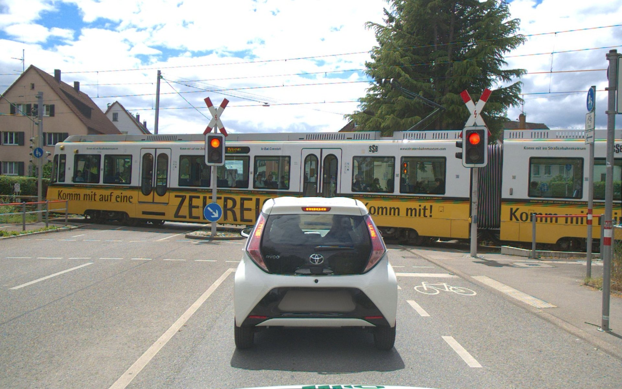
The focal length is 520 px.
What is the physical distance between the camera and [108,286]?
8.33 m

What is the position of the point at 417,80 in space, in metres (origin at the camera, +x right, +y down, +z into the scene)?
(5.55, -5.79, 28.74)

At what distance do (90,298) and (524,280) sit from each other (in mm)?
7343

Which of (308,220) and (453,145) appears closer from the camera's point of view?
(308,220)

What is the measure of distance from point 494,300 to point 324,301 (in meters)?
3.73

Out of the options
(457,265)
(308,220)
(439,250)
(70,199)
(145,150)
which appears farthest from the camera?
(70,199)

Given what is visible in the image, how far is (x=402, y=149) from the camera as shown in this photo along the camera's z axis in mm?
17456

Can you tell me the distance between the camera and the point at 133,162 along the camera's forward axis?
71.7 feet

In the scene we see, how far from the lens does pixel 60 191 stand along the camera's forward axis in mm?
23124

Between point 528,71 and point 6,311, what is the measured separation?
26.3 meters

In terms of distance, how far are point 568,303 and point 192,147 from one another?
15929mm

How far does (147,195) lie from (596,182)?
16250mm

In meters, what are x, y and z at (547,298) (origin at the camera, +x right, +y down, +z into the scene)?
(3.49, 1.53, 7.87)

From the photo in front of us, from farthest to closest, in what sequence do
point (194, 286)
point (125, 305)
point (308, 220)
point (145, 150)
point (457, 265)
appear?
point (145, 150) > point (457, 265) > point (194, 286) > point (125, 305) > point (308, 220)

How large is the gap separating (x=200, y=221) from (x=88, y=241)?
5303mm

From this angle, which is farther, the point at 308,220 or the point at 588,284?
the point at 588,284

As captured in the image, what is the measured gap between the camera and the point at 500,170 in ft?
53.6

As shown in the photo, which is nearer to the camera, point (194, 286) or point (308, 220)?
point (308, 220)

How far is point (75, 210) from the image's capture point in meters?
22.8

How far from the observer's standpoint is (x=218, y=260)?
11.8 meters

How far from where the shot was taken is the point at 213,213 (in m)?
17.2

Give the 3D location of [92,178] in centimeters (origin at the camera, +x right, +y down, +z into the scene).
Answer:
(-959, -51, 2245)

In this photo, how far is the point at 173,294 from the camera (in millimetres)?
7822
